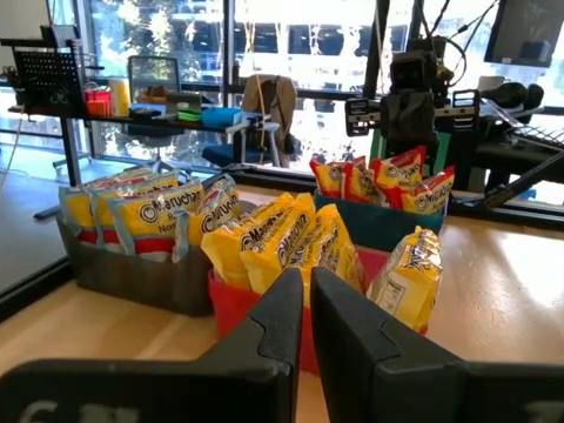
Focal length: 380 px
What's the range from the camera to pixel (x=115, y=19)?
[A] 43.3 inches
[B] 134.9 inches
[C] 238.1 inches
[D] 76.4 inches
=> B
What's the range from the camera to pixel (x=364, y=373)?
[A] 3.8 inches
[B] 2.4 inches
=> B
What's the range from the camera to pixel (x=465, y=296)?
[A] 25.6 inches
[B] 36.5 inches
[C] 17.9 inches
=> C
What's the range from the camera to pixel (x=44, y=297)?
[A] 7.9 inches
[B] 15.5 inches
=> B
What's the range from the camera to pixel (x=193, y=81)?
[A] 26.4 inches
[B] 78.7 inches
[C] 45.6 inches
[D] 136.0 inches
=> D
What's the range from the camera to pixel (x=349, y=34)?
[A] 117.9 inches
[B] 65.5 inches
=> A
